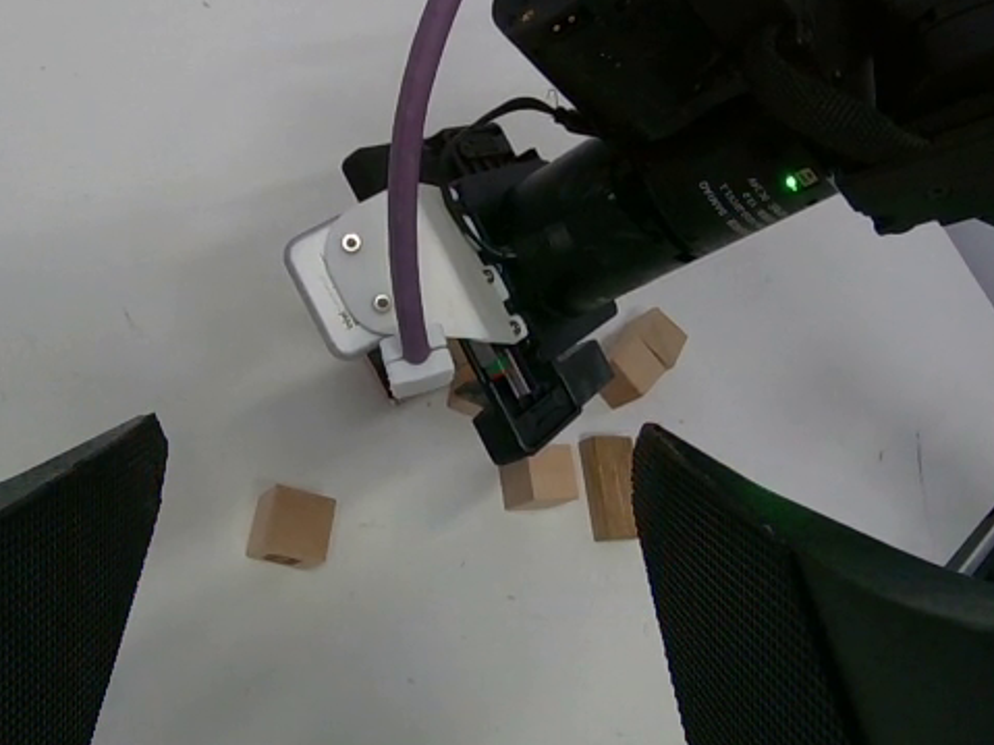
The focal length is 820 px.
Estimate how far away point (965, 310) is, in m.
0.737
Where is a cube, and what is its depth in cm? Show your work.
Location: (291, 523)
Endpoints: (283, 565), (301, 490)
Size in the image = √((301 − 283)² + (565 − 490)²) = 77 px
Physical size ≈ 3.4 cm
Depth = focal length × physical size / size in the image = 820 × 3.4 / 77 = 36.2 cm
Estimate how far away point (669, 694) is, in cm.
45.5
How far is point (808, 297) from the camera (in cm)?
63.8
